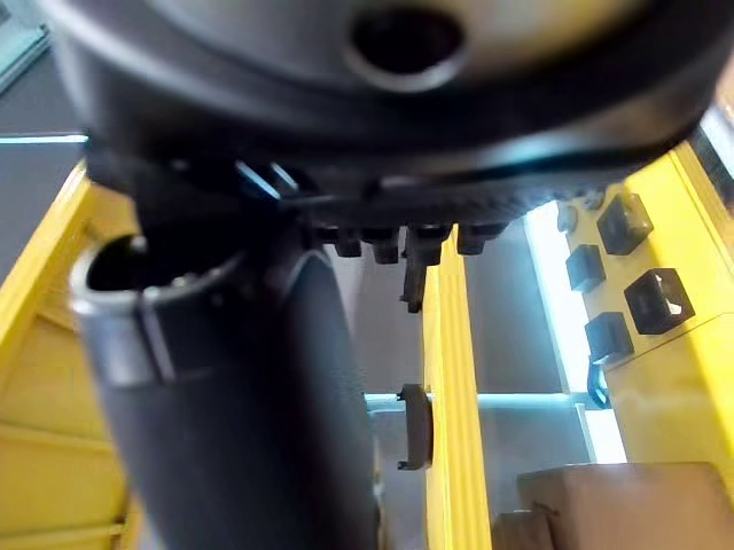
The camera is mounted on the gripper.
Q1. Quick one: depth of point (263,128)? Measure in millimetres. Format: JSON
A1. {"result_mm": 52}

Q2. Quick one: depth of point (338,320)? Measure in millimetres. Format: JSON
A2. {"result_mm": 78}

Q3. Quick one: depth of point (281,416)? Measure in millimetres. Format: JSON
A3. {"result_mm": 61}

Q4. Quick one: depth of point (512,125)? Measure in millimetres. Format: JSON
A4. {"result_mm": 51}

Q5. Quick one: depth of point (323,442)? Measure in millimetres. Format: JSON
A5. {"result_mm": 70}

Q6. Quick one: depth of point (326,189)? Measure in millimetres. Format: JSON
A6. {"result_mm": 61}

